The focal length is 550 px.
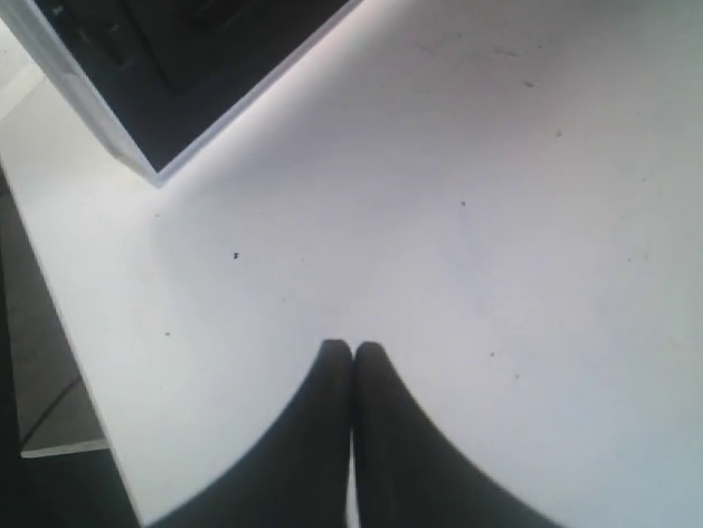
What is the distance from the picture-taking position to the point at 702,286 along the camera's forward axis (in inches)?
8.29

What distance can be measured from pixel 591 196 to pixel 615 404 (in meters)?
0.090

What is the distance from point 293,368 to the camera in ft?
0.715

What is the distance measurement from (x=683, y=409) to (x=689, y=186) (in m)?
0.098

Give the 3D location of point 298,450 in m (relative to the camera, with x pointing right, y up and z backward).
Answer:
(-0.007, -0.025, -0.077)

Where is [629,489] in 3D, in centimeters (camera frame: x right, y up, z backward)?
(8.9, -7.2, -18.1)

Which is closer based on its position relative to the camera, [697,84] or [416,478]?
[416,478]

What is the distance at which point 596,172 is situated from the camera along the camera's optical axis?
245 millimetres

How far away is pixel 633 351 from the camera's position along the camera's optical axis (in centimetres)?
20.3

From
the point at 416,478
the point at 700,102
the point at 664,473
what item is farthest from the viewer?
the point at 700,102

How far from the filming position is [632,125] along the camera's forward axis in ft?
0.838

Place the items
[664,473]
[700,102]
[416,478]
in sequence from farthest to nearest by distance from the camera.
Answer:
1. [700,102]
2. [664,473]
3. [416,478]

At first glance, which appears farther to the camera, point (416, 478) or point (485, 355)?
point (485, 355)

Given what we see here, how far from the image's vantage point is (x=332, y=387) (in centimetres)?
9.6

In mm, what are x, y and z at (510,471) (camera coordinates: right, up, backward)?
(53, -69, -188)

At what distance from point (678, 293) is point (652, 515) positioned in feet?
0.265

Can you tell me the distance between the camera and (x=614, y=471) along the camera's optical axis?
185mm

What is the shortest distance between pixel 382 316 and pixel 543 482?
0.263 ft

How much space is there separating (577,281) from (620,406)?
0.162 feet

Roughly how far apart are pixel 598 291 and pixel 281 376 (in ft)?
0.419

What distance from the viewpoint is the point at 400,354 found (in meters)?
0.214

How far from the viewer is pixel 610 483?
183 mm

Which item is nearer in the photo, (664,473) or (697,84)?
(664,473)
